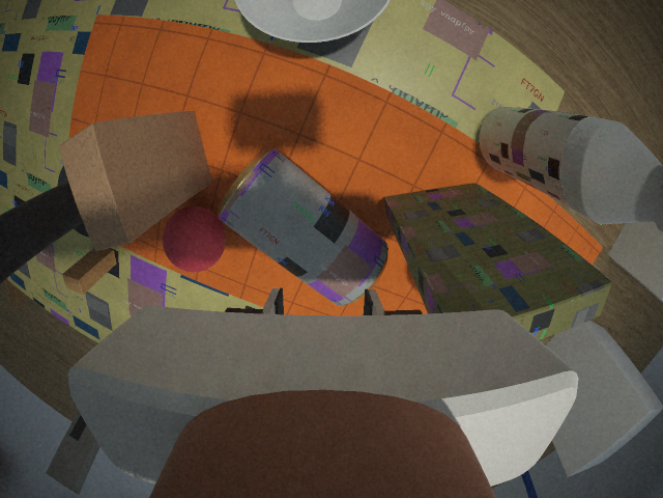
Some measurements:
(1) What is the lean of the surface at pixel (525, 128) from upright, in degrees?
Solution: 0 degrees
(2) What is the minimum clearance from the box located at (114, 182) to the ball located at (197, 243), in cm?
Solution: 1.1 cm
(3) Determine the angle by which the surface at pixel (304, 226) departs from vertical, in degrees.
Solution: 67 degrees
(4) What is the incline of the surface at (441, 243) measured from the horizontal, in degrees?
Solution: 90 degrees
